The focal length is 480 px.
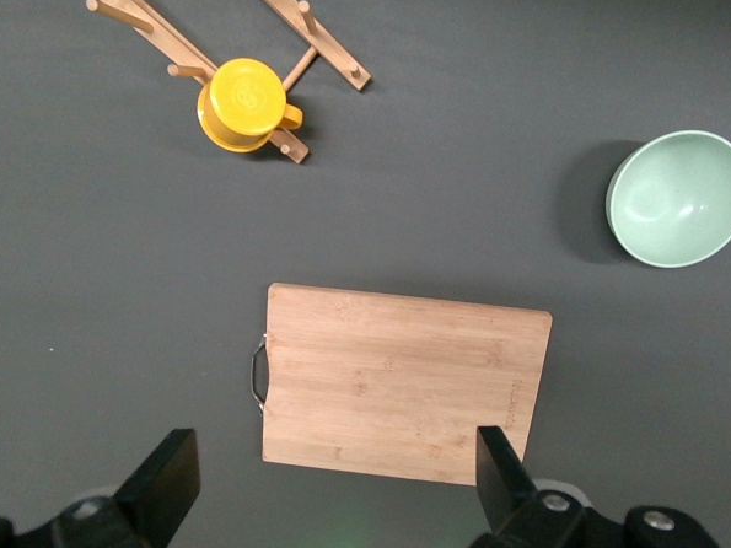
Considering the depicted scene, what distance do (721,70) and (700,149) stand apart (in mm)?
91

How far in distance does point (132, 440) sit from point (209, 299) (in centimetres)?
23.4

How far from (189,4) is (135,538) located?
0.546 m

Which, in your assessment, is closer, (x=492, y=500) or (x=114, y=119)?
(x=492, y=500)

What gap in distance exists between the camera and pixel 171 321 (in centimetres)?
58.7

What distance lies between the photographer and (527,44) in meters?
0.491

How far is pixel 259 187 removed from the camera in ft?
1.776

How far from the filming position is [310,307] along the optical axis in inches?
22.05

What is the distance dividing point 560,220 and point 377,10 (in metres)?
0.299

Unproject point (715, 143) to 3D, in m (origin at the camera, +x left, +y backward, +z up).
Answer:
(-0.341, -0.459, 0.128)

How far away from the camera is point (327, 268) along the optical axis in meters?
0.560

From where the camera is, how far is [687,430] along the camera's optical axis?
0.583m

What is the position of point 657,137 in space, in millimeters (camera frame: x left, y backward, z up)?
(-313, -505, 147)

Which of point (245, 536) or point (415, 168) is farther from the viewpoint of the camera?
point (245, 536)

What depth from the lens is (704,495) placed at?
60.3 cm

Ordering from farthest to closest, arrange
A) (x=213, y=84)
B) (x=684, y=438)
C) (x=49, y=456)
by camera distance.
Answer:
(x=49, y=456) → (x=684, y=438) → (x=213, y=84)

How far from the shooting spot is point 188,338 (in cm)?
59.1

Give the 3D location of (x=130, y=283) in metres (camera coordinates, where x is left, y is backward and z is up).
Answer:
(0.285, -0.578, -0.011)

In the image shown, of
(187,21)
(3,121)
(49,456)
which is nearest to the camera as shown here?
(187,21)

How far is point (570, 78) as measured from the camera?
0.496 m

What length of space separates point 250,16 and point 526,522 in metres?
0.536

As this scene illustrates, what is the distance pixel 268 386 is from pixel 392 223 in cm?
25.7
